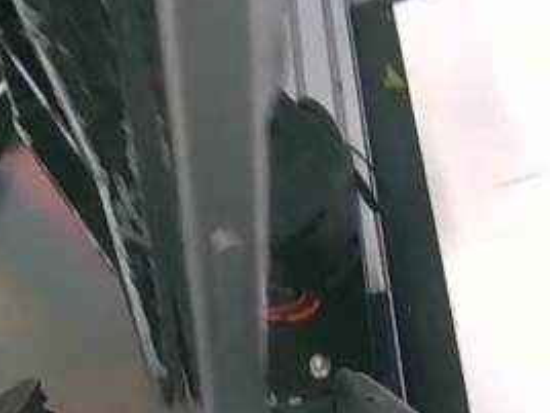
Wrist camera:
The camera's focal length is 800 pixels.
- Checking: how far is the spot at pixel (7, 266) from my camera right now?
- Close to 678 mm.
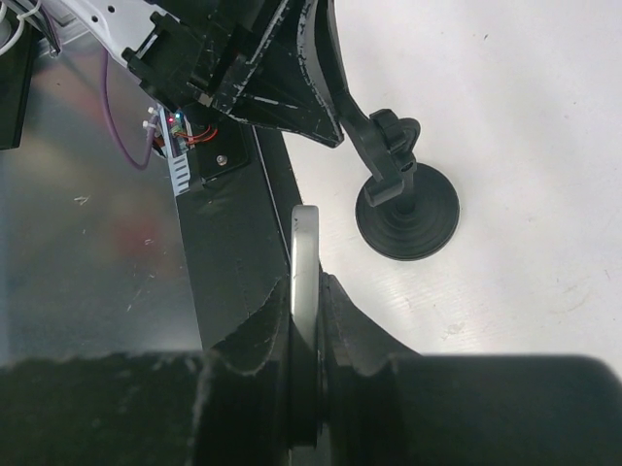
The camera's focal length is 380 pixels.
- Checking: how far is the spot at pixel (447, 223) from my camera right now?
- Close to 404 mm.
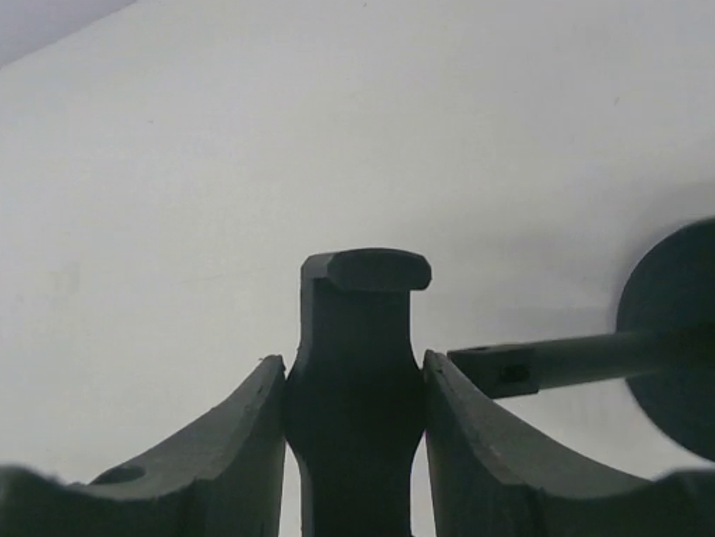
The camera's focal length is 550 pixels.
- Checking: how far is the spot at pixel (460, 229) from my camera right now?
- Close to 341 mm.
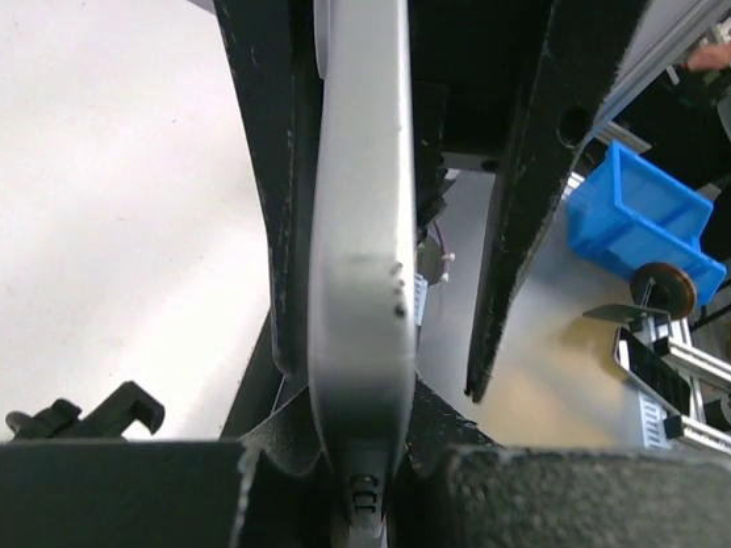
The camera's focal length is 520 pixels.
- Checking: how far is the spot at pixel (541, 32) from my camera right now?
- Close to 124 mm.
